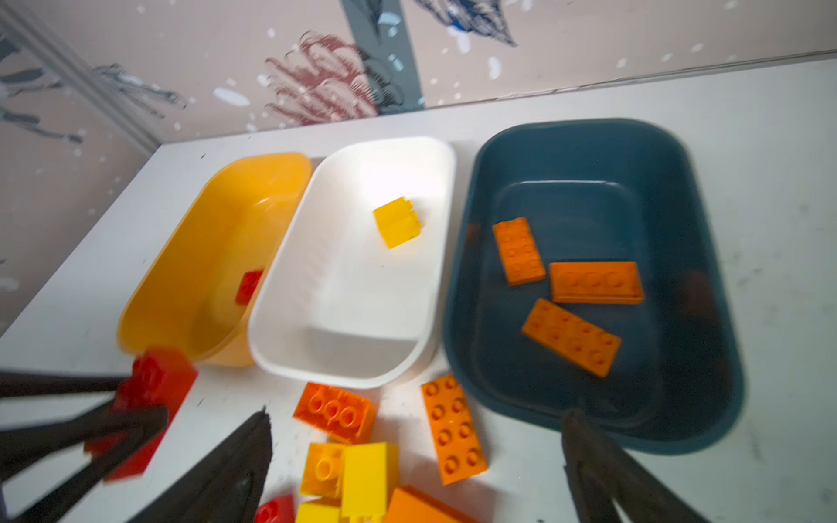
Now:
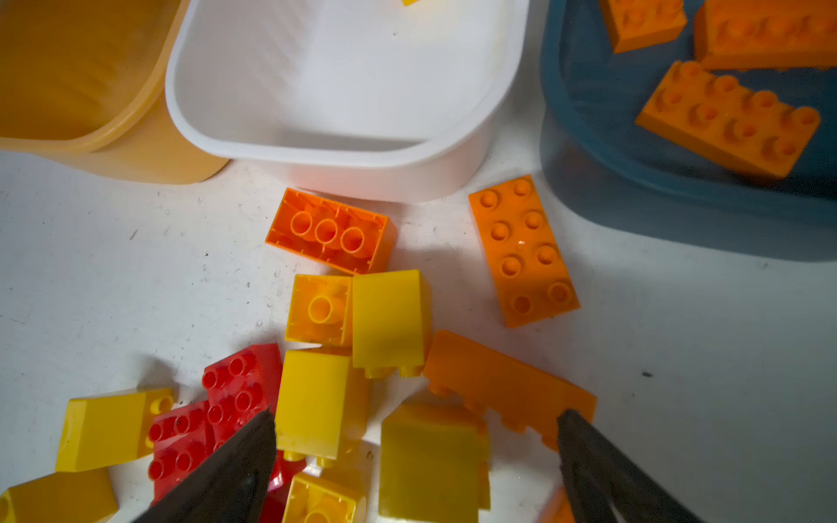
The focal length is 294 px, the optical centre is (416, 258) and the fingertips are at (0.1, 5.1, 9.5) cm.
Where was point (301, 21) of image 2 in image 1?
[326, 256]
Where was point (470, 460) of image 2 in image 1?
out of view
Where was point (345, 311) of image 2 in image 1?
[339, 471]
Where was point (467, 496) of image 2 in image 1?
out of view
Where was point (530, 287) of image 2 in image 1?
[455, 455]
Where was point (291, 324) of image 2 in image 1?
[304, 481]
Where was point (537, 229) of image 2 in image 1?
[459, 412]
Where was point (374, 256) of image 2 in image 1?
[360, 430]
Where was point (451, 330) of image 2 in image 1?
[409, 484]
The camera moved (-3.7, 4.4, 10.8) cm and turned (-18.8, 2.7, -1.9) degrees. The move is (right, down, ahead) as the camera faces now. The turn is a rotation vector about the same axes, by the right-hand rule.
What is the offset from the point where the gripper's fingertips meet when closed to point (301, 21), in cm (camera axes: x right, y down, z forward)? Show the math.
In image 1: (326, 256)
Lens distortion: small, but non-square pixels can throw off triangulation
Depth by eye ≈ 20.6 cm
Right of the camera ≈ -8.1 cm
Down from the camera ≈ -15.6 cm
From the fingertips = (right, down, depth) - fingertips = (-8.1, -15.6, 20.6) - (0.1, 5.1, 9.5) = (-8.2, -20.7, 11.1) cm
If I closed now, would that point be between the fingertips? no
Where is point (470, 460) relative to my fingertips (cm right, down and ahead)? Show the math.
In image 1: out of view, so can't triangulate
Depth by eye ≈ 11.1 cm
Right of the camera ≈ 2.0 cm
Down from the camera ≈ 7.1 cm
From the fingertips = (right, down, depth) - fingertips = (2.0, 7.1, 11.1) - (0.1, 5.1, 9.5) = (1.9, 2.0, 1.6) cm
If I closed now, would that point be between the fingertips? no
